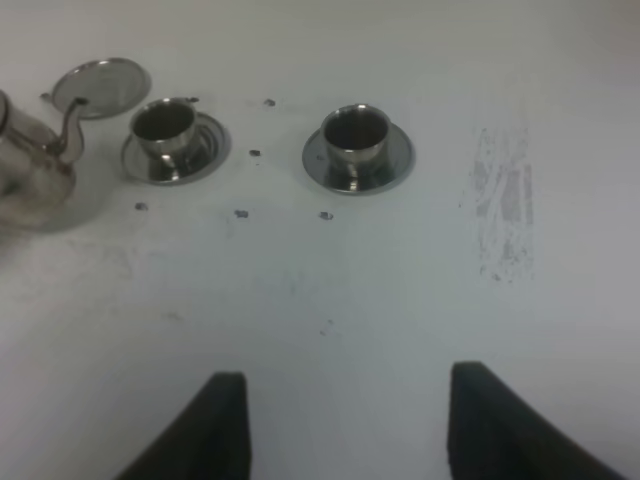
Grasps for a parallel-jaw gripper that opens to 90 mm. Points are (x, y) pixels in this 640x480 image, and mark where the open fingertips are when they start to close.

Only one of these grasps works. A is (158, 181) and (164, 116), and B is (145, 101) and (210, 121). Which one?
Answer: A

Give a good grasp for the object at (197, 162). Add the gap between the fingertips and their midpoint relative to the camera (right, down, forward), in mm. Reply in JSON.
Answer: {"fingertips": [[125, 163], [220, 134]], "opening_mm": 87, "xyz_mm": [-130, -86, 543]}

